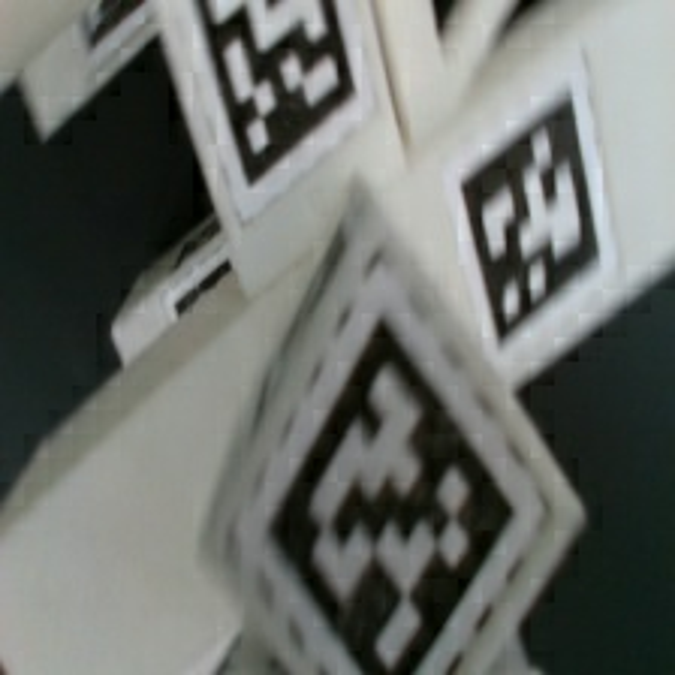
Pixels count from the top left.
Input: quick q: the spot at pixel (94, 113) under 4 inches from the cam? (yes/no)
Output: No.
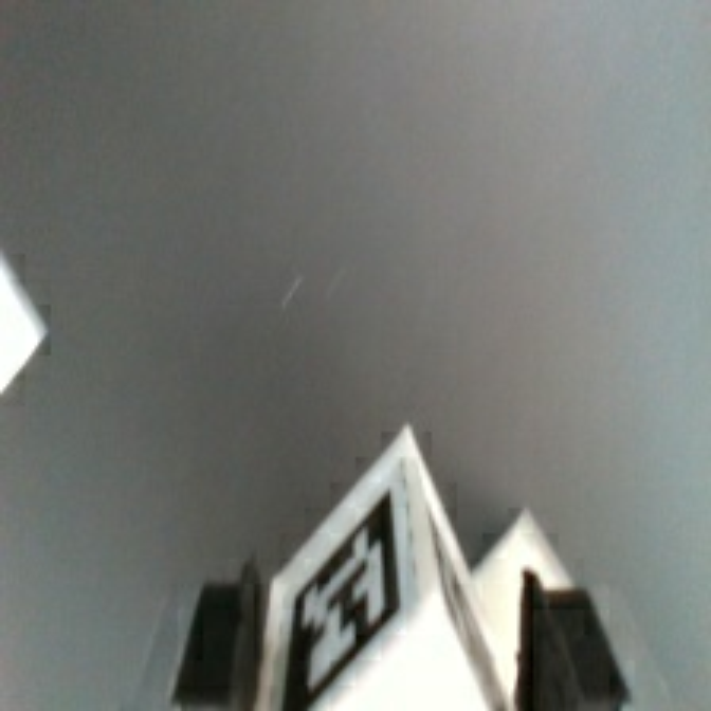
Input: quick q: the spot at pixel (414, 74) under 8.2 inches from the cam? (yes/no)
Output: Yes.
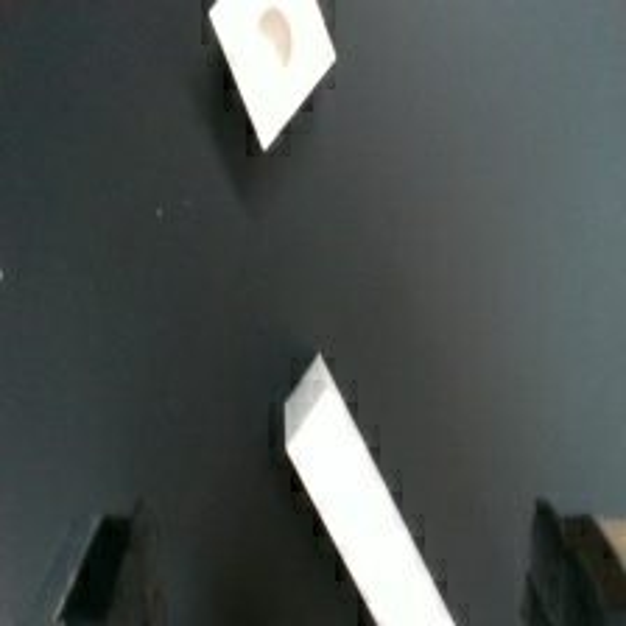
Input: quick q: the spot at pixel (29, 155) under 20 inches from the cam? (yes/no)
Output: Yes.
